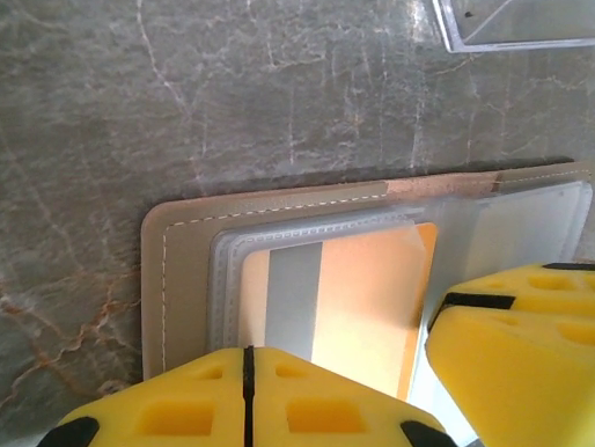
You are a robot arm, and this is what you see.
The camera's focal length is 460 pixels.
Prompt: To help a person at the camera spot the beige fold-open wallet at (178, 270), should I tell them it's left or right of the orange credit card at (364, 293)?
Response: left

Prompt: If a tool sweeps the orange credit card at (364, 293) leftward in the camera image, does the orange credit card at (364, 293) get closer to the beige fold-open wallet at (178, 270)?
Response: yes

